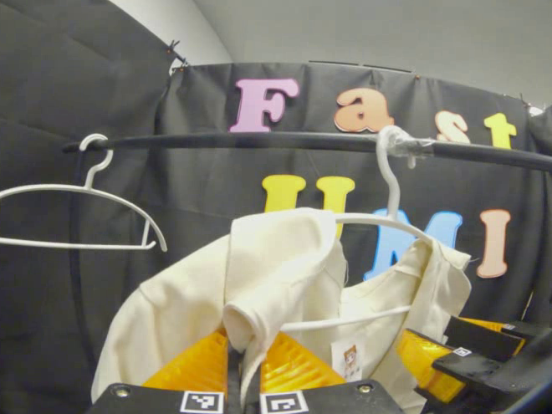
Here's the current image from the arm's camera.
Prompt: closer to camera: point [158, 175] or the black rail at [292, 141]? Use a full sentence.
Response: Measured from the camera, the closer of point [158, 175] and the black rail at [292, 141] is the black rail at [292, 141].

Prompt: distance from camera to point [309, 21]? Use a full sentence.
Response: Point [309, 21] is at a depth of 190.3 cm.

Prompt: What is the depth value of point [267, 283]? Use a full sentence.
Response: The distance from the camera to point [267, 283] is 14.6 cm.

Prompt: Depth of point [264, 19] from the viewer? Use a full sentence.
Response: From the lens, point [264, 19] is about 197.3 cm away.

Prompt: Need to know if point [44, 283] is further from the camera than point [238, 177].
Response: No.

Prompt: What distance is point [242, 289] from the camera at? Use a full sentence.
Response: Point [242, 289] sits 14.6 cm from the camera.

